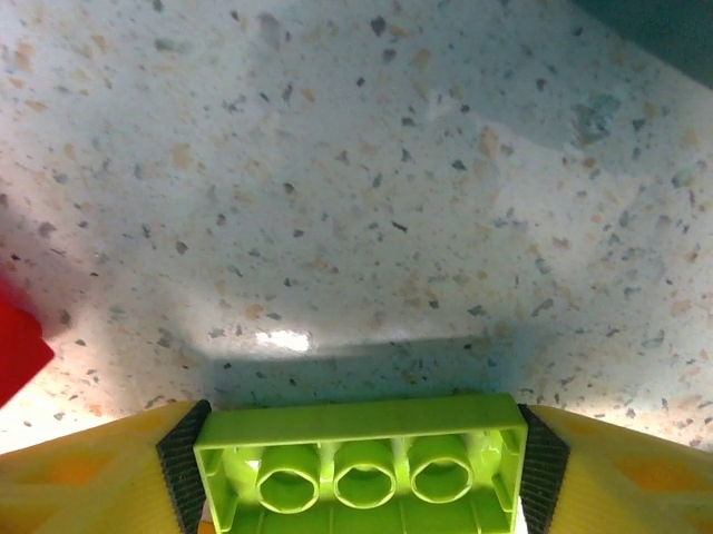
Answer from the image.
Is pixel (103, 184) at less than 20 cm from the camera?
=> yes
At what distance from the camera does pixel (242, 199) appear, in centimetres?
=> Maybe 7.8 cm.
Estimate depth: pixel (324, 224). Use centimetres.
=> Roughly 8.0 cm.
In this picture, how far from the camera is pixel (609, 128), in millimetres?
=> 75 mm from the camera.
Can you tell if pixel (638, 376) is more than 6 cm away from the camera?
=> yes
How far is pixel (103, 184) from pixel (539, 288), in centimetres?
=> About 8.4 cm.
